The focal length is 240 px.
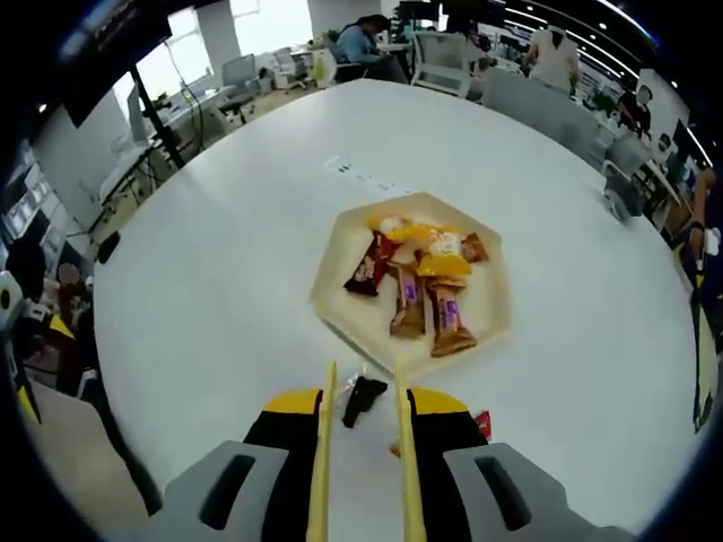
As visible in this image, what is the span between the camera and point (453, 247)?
227mm

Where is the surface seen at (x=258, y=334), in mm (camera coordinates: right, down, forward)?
(-117, 61, 236)

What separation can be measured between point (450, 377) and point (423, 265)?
0.113 metres

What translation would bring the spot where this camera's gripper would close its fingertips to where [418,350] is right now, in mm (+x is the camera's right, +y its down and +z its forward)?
(38, 13, 87)

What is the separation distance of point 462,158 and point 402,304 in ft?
1.090

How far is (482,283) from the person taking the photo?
244 mm

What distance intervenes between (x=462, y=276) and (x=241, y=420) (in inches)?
11.16

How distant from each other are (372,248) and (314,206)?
0.127 metres

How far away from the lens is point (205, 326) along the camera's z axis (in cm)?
24.2

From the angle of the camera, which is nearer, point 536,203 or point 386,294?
point 386,294

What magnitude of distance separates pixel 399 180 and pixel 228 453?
0.375 meters

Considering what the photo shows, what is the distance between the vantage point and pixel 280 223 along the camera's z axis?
31.6 centimetres

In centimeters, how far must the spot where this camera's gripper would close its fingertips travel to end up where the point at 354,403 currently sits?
8.9

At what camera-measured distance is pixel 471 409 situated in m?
0.186

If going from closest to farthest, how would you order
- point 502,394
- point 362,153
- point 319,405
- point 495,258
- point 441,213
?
point 319,405 < point 502,394 < point 495,258 < point 441,213 < point 362,153

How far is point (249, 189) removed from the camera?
0.366 metres

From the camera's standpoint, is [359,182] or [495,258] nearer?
[495,258]

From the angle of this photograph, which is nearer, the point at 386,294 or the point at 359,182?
the point at 386,294

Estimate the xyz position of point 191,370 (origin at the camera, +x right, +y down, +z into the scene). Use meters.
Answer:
(-0.208, 0.111, 0.214)

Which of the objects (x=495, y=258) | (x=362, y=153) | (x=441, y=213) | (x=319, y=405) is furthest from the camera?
(x=362, y=153)

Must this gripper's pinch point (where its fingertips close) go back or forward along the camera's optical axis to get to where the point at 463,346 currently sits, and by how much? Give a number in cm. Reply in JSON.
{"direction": "forward", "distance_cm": 6.6}

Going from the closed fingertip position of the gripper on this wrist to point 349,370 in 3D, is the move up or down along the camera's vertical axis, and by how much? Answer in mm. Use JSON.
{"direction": "down", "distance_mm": 32}

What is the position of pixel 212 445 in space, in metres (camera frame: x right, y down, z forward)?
(-0.166, 0.182, 0.171)

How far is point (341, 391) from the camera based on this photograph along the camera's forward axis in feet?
0.672

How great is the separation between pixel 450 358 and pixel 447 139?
440mm

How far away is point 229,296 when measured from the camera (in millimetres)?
262

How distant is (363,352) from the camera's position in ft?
0.731
